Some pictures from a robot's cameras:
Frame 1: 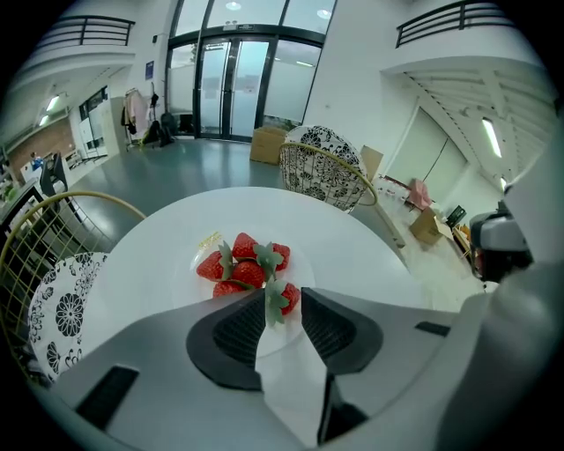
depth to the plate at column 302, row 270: 15 cm.
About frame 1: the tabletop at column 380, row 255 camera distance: 21 cm.
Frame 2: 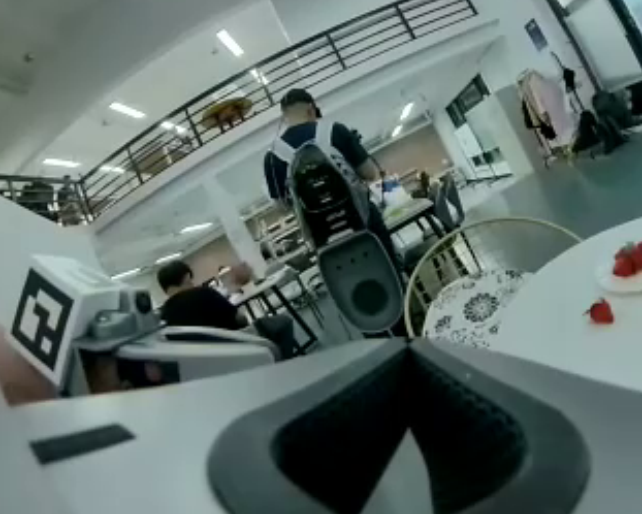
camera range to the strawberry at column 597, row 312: 32 cm.
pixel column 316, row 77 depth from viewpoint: 444 cm.
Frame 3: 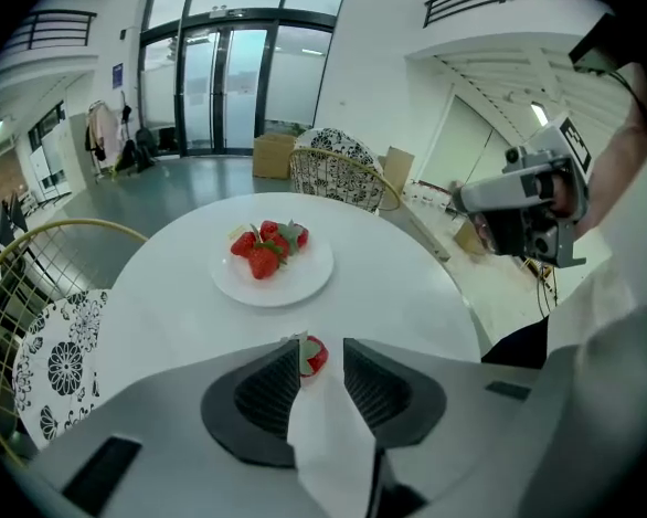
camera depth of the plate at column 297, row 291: 17 cm.
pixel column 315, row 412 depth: 10 cm.
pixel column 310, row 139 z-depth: 48 cm.
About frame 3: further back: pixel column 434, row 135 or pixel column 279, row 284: Pixel column 434, row 135.
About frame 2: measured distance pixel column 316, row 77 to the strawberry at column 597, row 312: 504 cm.
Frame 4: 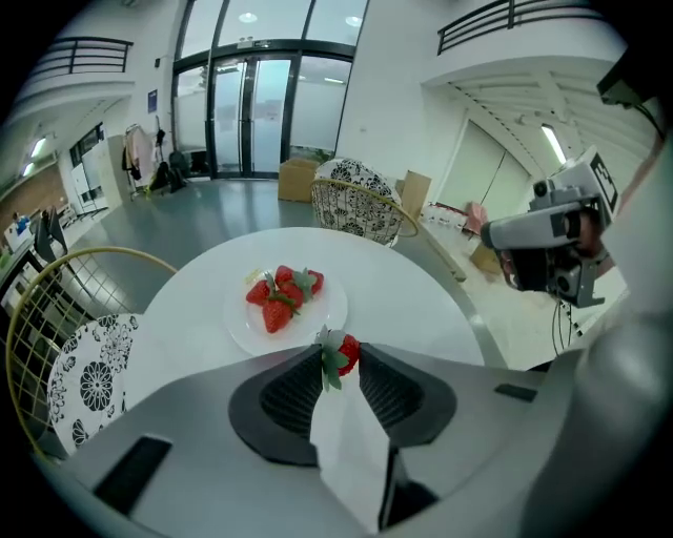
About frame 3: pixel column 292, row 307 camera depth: 16 cm.
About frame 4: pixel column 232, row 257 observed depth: 24 cm.
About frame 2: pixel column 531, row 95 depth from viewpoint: 329 cm.
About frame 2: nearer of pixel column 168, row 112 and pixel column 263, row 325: Pixel column 263, row 325.
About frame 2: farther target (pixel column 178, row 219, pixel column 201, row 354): Pixel column 178, row 219.
